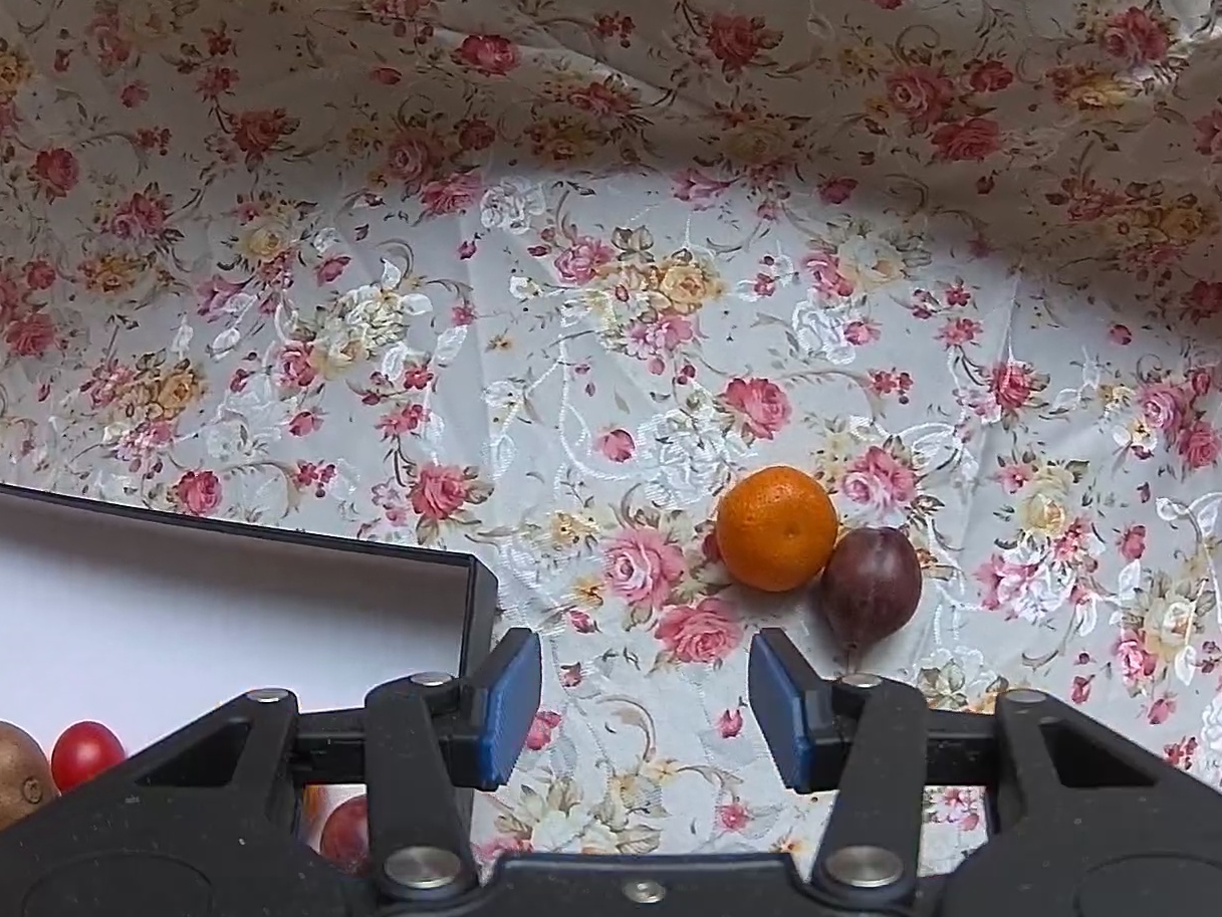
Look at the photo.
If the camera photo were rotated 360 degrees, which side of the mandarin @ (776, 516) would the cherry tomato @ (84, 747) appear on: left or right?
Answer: Left
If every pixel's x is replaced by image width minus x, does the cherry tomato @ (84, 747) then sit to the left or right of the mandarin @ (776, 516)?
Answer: Right
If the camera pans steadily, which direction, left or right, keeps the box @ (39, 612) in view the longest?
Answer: Left
